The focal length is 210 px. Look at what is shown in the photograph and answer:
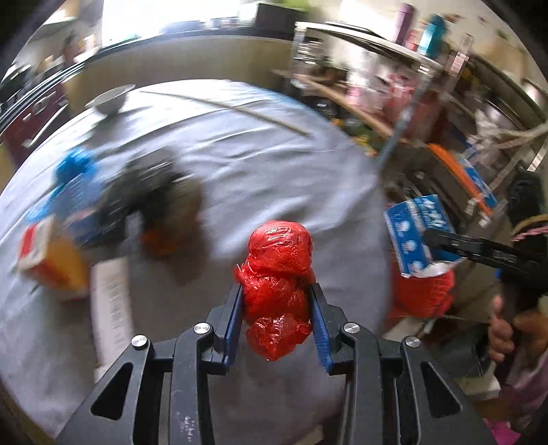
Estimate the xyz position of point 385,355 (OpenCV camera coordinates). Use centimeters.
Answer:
(4.2, 4.6, 6.1)

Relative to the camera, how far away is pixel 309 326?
100 mm

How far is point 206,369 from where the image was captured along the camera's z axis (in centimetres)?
6.4

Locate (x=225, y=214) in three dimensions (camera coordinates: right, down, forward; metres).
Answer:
(-0.054, -0.023, 0.232)

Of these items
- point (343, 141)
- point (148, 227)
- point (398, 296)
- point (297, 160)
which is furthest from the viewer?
point (343, 141)

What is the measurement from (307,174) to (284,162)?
40mm

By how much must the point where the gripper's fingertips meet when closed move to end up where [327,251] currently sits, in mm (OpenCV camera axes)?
(60, -17, 96)

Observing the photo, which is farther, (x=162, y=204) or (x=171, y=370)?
(x=162, y=204)

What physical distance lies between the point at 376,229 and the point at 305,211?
9.9 cm

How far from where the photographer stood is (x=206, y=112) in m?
0.367

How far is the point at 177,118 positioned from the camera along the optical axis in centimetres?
34.2

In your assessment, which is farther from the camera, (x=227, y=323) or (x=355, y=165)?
(x=355, y=165)

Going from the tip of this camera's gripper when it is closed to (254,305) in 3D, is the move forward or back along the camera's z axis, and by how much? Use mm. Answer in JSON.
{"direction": "back", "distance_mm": 31}

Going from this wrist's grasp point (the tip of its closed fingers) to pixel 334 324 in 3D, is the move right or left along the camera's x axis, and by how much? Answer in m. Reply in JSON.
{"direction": "right", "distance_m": 0.026}

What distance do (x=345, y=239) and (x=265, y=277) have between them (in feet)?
0.524

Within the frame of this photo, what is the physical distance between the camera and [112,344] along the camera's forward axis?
0.119m

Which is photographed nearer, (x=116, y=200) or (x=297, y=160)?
(x=116, y=200)

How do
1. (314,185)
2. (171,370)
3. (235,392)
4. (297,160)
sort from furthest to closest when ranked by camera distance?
1. (297,160)
2. (314,185)
3. (235,392)
4. (171,370)

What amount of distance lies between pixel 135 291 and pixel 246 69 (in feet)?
5.161

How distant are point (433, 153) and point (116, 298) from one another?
2.407ft

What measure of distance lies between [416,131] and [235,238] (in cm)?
61.6

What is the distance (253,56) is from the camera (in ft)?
3.529

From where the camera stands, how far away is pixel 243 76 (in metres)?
1.185

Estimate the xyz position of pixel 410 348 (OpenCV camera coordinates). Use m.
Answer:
(0.051, 0.043, 0.057)

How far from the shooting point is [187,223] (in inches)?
5.94

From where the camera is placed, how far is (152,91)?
0.429m

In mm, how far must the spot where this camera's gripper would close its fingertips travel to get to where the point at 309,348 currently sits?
83
